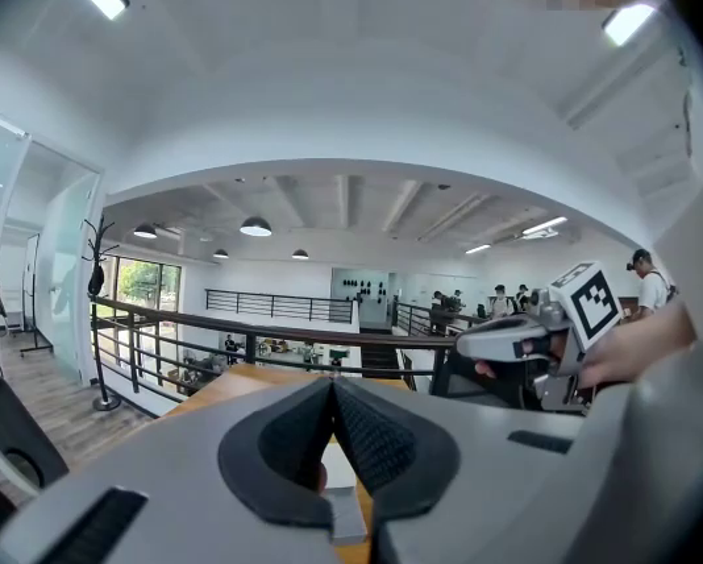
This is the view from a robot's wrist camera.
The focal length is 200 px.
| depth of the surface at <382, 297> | 756 cm |
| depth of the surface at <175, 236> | 369 cm |
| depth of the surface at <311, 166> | 126 cm |
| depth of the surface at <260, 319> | 663 cm |
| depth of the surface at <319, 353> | 694 cm |
